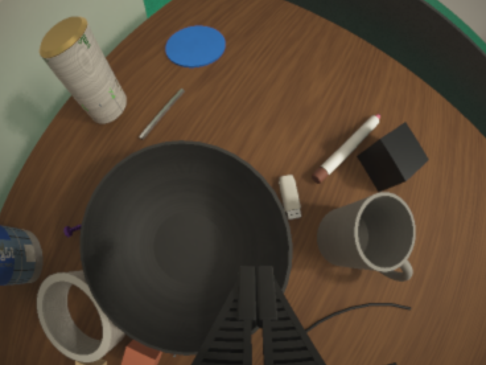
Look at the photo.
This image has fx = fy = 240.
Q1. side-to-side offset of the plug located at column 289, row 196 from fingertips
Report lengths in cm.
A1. Right: 3.8 cm.

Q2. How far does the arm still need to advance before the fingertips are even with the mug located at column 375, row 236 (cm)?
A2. 10.4 cm.

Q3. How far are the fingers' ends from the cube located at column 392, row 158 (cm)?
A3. 20.0 cm.

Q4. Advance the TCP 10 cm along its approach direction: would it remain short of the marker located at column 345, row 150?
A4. Yes.

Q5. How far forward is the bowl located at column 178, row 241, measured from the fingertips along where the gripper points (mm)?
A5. 98 mm.

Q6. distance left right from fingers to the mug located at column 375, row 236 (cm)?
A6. Right: 13.5 cm.

